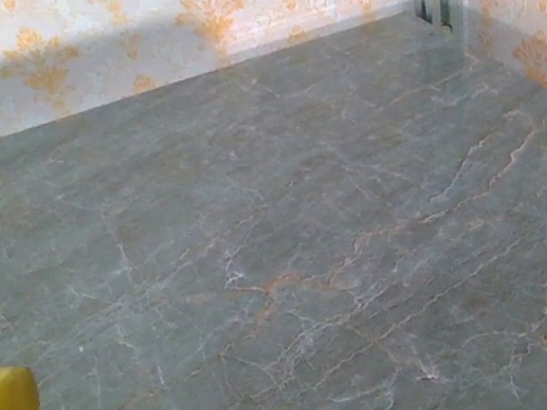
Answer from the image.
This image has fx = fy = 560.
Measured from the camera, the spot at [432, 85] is 37.4 centimetres away.
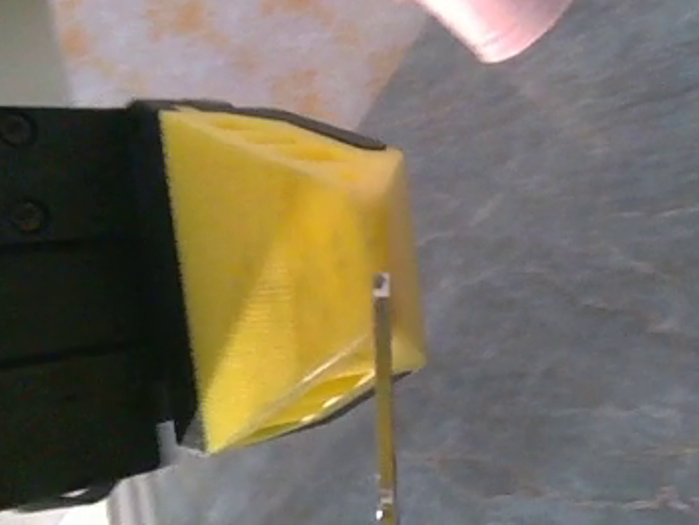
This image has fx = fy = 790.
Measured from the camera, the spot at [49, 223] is 13.8 centimetres away.
